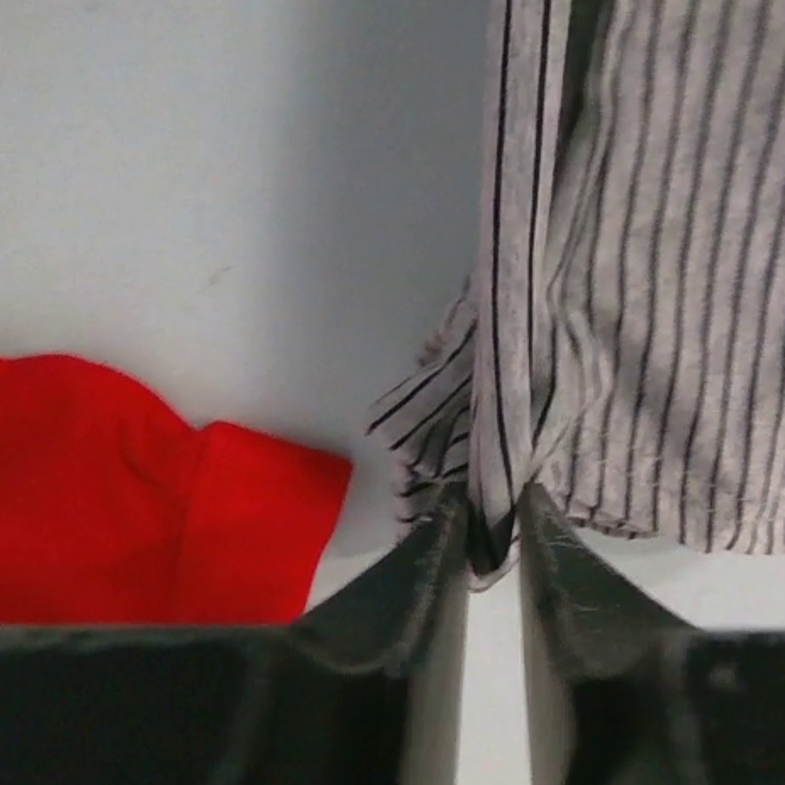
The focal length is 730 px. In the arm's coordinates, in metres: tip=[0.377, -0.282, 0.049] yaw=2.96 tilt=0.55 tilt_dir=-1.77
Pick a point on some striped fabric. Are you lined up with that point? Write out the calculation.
Striped fabric: pixel (692, 255)
Spot straight below the gripper: (492, 501)
Offset right in the picture: about 0.041 m
Offset up in the picture: about 0.048 m
Picture right, in the arm's axes = (cos(yaw), sin(yaw)) = (cos(2.96), sin(2.96)) = (-0.984, 0.181)
Picture up, in the arm's axes = (-sin(yaw), cos(yaw)) = (-0.181, -0.984)
Move = offset right * picture right + offset up * picture up = 0.041 * (-0.984, 0.181) + 0.048 * (-0.181, -0.984) = (-0.049, -0.040) m
Target = tip + move = (0.377, -0.282) + (-0.049, -0.040) = (0.328, -0.322) m
Distance to move = sqrt((-0.049)^2 + (-0.040)^2) = 0.063 m
Lined up (within 0.02 m)? 0.063 >= 0.02, so no
